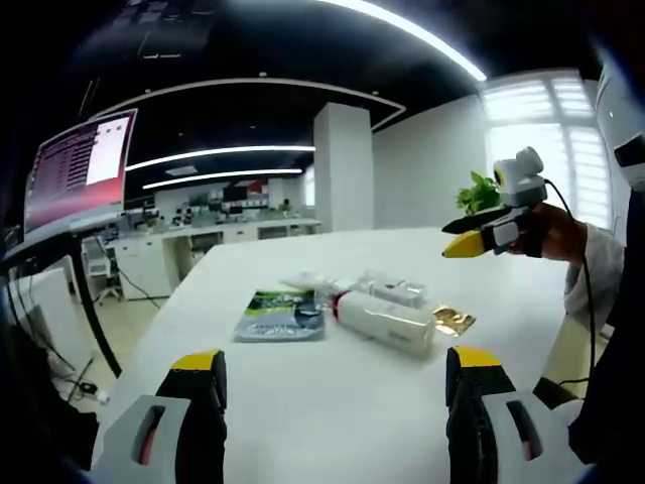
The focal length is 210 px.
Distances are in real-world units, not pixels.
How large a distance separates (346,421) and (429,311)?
217 mm

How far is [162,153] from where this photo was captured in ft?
10.388

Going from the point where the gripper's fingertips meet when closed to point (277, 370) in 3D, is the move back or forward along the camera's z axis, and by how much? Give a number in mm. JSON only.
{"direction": "forward", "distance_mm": 63}

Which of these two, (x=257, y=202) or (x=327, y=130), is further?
(x=257, y=202)

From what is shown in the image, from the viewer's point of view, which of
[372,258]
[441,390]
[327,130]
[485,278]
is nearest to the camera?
[441,390]

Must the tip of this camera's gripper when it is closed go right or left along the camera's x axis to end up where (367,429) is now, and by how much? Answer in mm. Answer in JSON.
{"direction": "right", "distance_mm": 28}

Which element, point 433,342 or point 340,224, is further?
point 340,224

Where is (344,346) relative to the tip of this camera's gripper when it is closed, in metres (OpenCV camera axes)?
(0.016, 0.053, 0.104)

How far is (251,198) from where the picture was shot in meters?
4.803

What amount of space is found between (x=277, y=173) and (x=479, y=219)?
5457mm

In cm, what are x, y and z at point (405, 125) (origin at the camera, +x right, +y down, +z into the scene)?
(125.2, -222.2, 302.5)

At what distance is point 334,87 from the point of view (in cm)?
220.5

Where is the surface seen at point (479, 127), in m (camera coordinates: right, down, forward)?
(1.836, -1.599, 1.845)

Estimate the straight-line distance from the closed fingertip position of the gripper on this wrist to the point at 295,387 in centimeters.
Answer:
8.6

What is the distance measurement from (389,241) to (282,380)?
829 millimetres

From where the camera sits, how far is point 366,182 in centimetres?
298.7

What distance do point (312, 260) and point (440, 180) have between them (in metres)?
2.775

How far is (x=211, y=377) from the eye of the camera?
0.071 m

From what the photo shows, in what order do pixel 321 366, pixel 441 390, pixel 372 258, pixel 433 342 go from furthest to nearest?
pixel 372 258 → pixel 433 342 → pixel 321 366 → pixel 441 390

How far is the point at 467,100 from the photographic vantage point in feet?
6.044

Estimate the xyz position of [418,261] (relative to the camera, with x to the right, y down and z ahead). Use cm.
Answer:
(24.4, 1.8, 57.1)

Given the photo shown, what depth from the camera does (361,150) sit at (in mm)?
2872

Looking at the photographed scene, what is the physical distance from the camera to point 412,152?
3.026m

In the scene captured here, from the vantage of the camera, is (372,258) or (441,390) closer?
(441,390)

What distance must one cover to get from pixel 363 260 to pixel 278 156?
205.90 inches

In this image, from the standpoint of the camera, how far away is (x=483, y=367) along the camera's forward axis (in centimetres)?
7.0

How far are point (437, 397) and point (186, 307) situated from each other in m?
0.395
